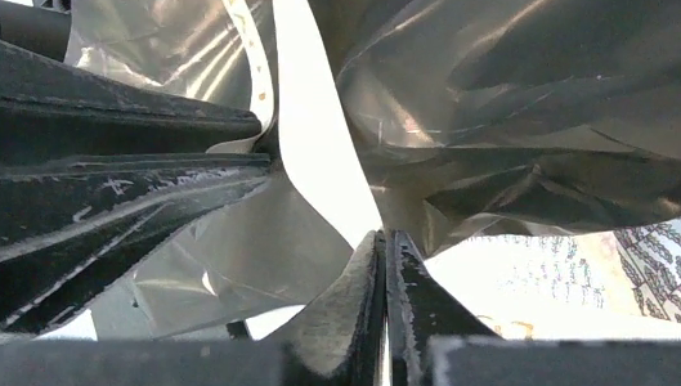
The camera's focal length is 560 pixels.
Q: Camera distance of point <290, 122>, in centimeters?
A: 16.1
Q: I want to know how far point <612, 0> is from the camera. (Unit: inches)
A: 4.8
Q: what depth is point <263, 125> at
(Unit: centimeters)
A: 17.3
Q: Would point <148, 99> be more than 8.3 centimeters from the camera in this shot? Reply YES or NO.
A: YES
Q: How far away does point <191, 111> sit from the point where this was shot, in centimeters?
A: 15.7
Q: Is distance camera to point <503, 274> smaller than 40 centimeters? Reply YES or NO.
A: YES
